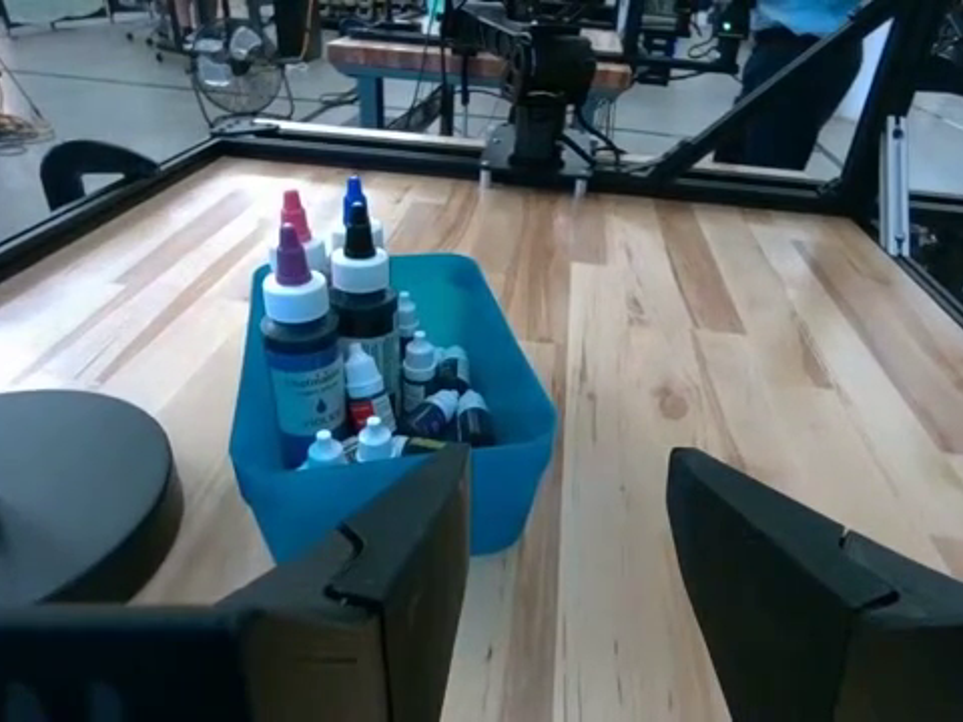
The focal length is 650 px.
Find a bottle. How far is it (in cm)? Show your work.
Pixel: (301, 323)
Edge pixels: (265, 351), (338, 337)
Apparent size = sqrt((338 - 265)^2 + (351 - 337)^2) = 74 px
Real size: about 3.1 cm
Distance from the camera = focal length * real size / apparent size = 650 * 3.1 / 74 = 27.2 cm
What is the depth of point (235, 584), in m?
0.27
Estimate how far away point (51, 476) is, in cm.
27.1
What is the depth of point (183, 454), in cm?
33.0
